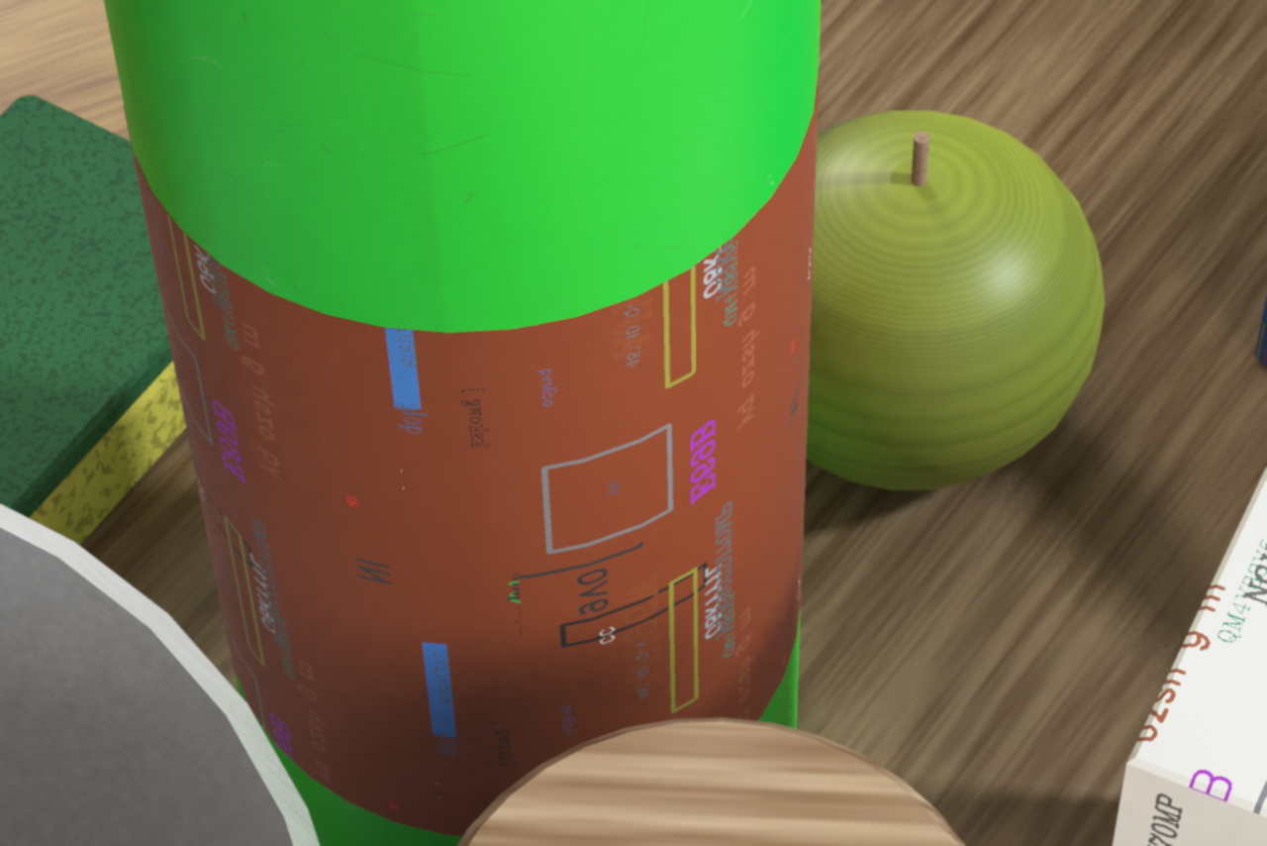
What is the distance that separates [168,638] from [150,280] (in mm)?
165

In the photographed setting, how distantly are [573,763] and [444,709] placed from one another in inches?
1.59

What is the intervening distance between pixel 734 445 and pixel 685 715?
5.5 centimetres

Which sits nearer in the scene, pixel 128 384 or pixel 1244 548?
pixel 1244 548

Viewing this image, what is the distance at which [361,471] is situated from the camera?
0.43 m

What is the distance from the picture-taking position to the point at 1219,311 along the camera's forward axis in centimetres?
61.2

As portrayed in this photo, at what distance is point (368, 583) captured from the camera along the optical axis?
455 millimetres

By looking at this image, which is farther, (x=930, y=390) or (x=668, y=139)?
(x=930, y=390)

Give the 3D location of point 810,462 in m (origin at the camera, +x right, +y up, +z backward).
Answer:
(0.030, -0.007, -0.593)

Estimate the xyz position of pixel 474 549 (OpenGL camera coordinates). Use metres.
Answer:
(-0.020, -0.016, -0.444)

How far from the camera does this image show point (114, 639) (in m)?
0.44

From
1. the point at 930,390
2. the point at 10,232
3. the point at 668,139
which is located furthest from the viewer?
the point at 10,232

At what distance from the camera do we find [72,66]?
65.8cm

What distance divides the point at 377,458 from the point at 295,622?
0.05 metres

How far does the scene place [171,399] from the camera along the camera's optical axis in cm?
58.8

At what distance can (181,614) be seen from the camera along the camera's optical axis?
1.887 ft

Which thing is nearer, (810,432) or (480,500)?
(480,500)

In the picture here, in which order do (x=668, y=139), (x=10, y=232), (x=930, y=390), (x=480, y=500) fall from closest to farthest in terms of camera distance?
1. (x=668, y=139)
2. (x=480, y=500)
3. (x=930, y=390)
4. (x=10, y=232)

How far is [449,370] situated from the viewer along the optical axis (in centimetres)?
41.6

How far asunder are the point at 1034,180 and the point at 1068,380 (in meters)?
0.03

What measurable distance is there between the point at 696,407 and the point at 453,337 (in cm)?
4.1

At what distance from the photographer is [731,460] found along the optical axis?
453 millimetres

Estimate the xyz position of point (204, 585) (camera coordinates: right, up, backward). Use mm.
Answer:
(-72, -27, -579)
